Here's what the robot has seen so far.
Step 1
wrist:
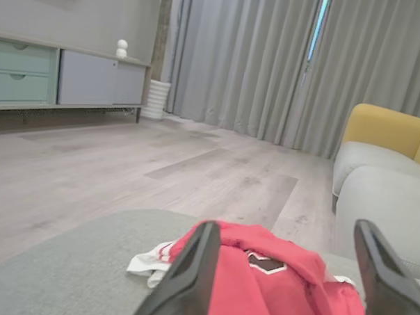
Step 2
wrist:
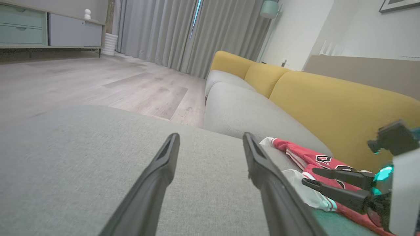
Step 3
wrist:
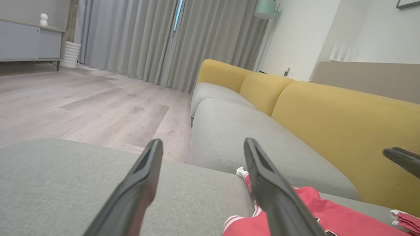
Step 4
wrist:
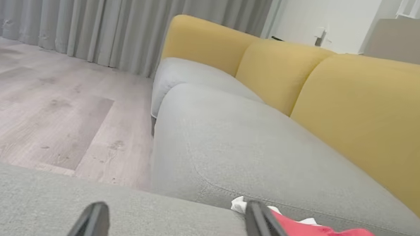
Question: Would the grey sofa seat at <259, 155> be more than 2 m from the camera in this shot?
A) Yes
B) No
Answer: B

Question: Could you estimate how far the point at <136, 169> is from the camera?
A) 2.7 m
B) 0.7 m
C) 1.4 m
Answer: C

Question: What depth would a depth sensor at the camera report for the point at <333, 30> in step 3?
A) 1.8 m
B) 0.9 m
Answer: A

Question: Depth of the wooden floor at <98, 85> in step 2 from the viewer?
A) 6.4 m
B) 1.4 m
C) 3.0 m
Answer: B

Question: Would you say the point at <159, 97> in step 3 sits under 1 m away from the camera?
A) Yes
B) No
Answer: B

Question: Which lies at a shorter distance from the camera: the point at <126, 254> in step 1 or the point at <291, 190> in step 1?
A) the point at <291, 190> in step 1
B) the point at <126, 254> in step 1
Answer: B

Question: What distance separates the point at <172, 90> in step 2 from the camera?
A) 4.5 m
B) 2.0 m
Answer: B

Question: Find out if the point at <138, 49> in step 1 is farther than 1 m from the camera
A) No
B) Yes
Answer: B

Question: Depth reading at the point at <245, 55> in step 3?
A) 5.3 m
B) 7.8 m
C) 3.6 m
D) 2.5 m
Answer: C

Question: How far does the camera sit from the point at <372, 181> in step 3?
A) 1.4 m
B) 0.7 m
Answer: B

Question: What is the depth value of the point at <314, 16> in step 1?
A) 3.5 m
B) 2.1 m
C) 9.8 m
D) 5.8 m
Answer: A

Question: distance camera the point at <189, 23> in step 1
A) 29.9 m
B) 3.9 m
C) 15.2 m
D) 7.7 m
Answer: B

